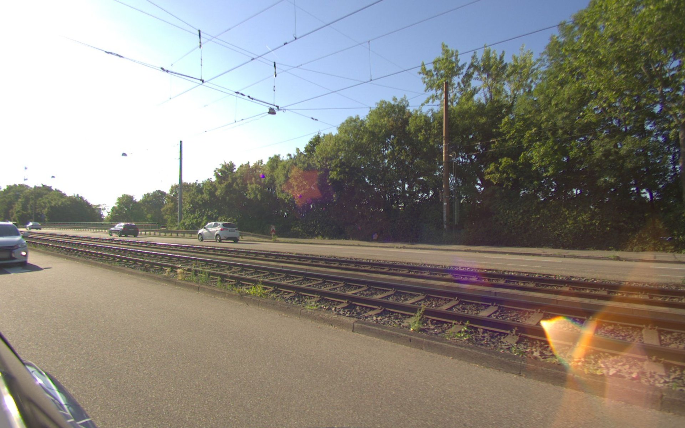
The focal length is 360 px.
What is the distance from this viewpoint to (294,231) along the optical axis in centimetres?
3446

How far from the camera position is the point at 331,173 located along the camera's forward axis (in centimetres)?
2964

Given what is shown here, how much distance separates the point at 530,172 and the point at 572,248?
498cm

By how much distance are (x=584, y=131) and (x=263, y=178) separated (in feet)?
95.7

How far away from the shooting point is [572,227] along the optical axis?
20745 millimetres

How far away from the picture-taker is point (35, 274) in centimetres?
998

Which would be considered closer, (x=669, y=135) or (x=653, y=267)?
(x=653, y=267)

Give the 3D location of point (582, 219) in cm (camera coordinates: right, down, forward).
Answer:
(1415, 36, 2051)

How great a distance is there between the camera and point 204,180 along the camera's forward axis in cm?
4504

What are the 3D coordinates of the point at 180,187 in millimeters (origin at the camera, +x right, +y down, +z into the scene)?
(-21012, -3360, 47829)

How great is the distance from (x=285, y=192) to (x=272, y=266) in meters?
23.7

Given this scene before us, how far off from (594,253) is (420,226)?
1106 cm

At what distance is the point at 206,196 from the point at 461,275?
37.8m

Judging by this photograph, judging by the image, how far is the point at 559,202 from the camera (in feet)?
87.8

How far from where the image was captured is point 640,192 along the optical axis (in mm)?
21775

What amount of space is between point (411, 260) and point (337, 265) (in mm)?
3633

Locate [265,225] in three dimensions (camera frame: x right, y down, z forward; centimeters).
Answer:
(-761, 128, 3774)

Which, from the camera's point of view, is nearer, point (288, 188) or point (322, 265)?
point (322, 265)

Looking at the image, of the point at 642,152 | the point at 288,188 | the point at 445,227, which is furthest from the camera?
the point at 288,188

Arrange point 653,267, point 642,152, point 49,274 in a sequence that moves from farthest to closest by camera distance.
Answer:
1. point 642,152
2. point 653,267
3. point 49,274

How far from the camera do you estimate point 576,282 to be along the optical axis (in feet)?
25.9

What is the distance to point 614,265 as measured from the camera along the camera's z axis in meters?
13.5
